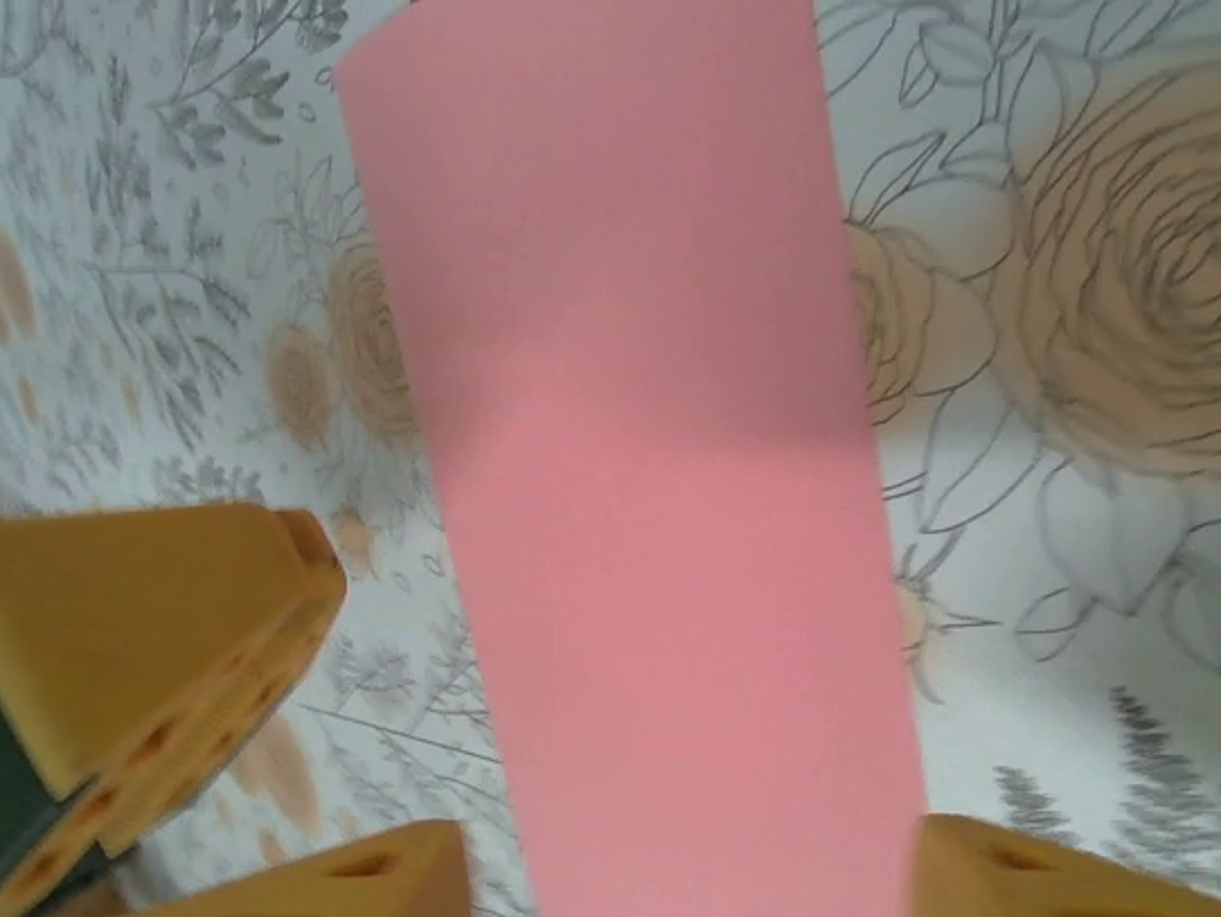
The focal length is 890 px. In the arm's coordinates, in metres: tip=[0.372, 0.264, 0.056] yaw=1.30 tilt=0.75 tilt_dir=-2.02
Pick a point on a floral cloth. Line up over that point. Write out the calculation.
Floral cloth: pixel (1123, 208)
Spot straight below the gripper: (892, 714)
Gap right in the image ≈ 0.021 m
Gap up in the image ≈ 0.065 m
Image right, in the arm's axes = (cos(yaw), sin(yaw)) = (cos(1.30), sin(1.30)) = (0.267, 0.964)
Image up, in the arm's axes = (-sin(yaw), cos(yaw)) = (-0.964, 0.267)
Move = gap right × image right + gap up × image up = 0.021 × (0.267, 0.964) + 0.065 × (-0.964, 0.267) = (-0.057, 0.038) m
Goal = tip + move = (0.372, 0.264) + (-0.057, 0.038) = (0.315, 0.302) m
Length of the move = √((-0.057)² + 0.038²) = 0.069 m
Lined up before the move (within 0.02 m)? 0.069 ≥ 0.02, so no
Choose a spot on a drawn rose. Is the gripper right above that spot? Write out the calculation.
Drawn rose: pixel (1197, 291)
Spot straight below the gripper: (892, 714)
Gap right in the image ≈ 0.029 m
Gap up in the image ≈ 0.057 m
Image right, in the arm's axes = (cos(yaw), sin(yaw)) = (cos(1.30), sin(1.30)) = (0.267, 0.964)
Image up, in the arm's axes = (-sin(yaw), cos(yaw)) = (-0.964, 0.267)
Move = gap right × image right + gap up × image up = 0.029 × (0.267, 0.964) + 0.057 × (-0.964, 0.267) = (-0.047, 0.043) m
Goal = tip + move = (0.372, 0.264) + (-0.047, 0.043) = (0.325, 0.307) m
Length of the move = √((-0.047)² + 0.043²) = 0.064 m
Lined up (within 0.02 m)? 0.064 ≥ 0.02, so no
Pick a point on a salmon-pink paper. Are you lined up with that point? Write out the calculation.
Salmon-pink paper: pixel (602, 197)
Spot straight below the gripper: (892, 714)
Gap right in the image ≈ -0.051 m
Gap up in the image ≈ 0.068 m
Image right, in the arm's axes = (cos(yaw), sin(yaw)) = (cos(1.30), sin(1.30)) = (0.267, 0.964)
Image up, in the arm's axes = (-sin(yaw), cos(yaw)) = (-0.964, 0.267)
Move = gap right × image right + gap up × image up = -0.051 × (0.267, 0.964) + 0.068 × (-0.964, 0.267) = (-0.079, -0.031) m
Goal = tip + move = (0.372, 0.264) + (-0.079, -0.031) = (0.293, 0.233) m
Length of the move = √((-0.079)² + (-0.031)²) = 0.085 m
Lined up (within 0.02 m)? 0.085 ≥ 0.02, so no
